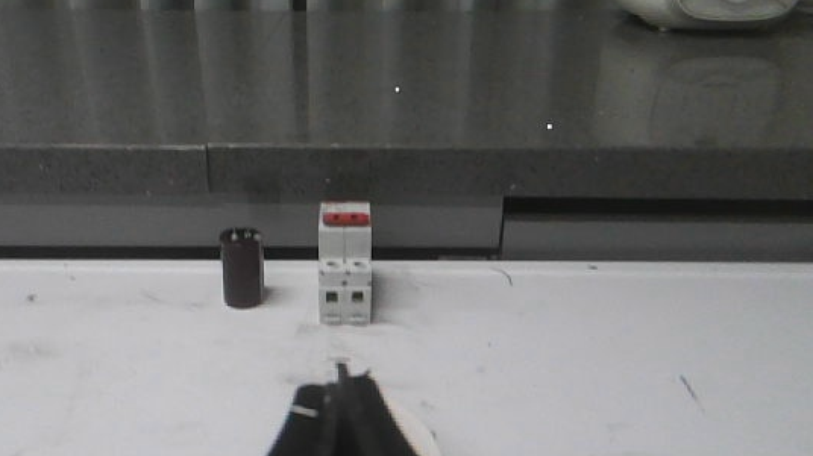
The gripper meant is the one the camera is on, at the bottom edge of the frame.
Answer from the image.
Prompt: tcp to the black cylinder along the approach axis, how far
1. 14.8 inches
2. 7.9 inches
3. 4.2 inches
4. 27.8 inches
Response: 1

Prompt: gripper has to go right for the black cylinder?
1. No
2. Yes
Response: 1

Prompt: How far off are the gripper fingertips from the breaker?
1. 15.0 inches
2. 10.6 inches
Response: 1

